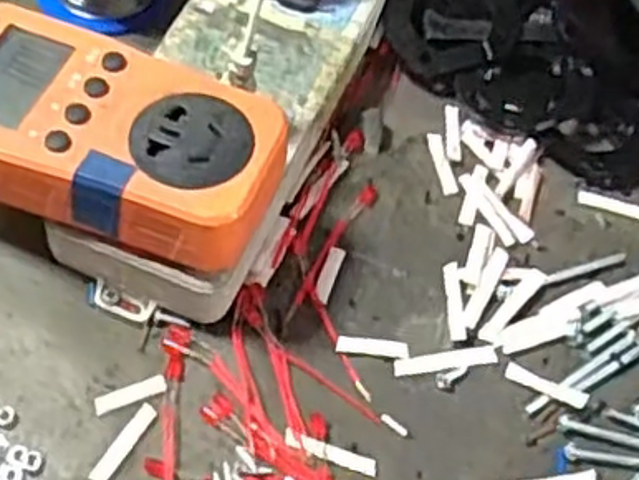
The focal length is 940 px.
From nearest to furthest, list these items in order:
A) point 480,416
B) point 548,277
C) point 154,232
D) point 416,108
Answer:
point 154,232 < point 480,416 < point 548,277 < point 416,108

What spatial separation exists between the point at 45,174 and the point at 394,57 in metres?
0.201

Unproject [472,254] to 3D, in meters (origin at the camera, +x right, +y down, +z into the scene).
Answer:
(0.061, 0.006, 0.385)

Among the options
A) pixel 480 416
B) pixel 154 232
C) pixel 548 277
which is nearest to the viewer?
pixel 154 232

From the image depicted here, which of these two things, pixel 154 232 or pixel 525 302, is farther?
pixel 525 302

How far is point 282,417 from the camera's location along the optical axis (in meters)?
0.333

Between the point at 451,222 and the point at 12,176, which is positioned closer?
the point at 12,176

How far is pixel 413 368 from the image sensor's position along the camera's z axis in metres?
0.355

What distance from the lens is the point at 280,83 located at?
39.0cm

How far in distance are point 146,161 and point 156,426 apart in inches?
3.68

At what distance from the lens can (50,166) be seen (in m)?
0.309

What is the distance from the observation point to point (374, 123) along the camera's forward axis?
1.367 feet

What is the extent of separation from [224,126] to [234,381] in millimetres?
92

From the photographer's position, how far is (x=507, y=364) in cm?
36.0

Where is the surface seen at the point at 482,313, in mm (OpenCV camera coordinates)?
(63, 29, 371)

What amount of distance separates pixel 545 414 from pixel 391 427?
0.189ft

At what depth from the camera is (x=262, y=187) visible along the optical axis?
32.0cm

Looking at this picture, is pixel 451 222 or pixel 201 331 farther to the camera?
pixel 451 222

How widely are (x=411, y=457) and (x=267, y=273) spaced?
0.292 feet

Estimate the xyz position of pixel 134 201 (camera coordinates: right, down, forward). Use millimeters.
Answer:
(-62, -13, 308)

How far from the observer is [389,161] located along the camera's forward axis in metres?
0.415

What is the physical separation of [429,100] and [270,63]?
0.291 feet

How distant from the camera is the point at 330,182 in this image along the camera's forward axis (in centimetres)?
39.9
